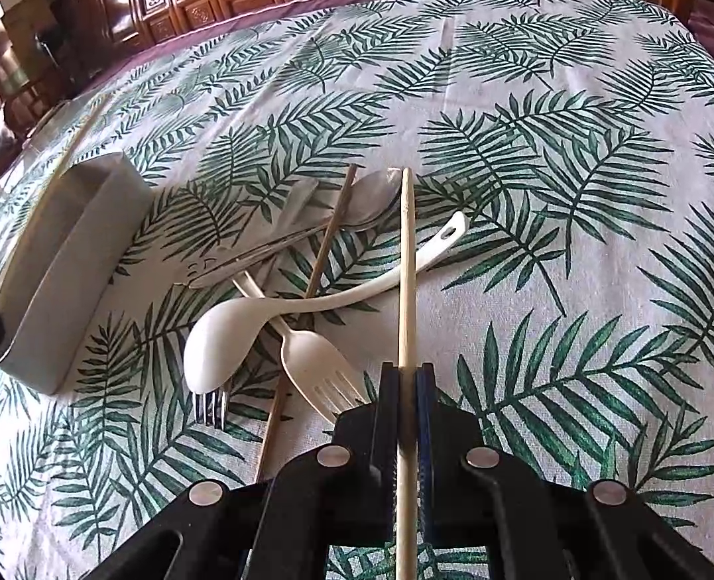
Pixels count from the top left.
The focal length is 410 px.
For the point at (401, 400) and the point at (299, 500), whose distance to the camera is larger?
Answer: The point at (401, 400)
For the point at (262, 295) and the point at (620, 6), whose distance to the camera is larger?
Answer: The point at (620, 6)
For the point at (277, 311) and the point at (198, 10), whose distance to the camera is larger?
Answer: The point at (198, 10)
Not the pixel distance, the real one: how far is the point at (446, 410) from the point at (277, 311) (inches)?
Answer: About 4.9in
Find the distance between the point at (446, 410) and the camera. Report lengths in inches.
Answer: About 3.8in
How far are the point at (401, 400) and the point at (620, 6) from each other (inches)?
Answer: About 23.1in
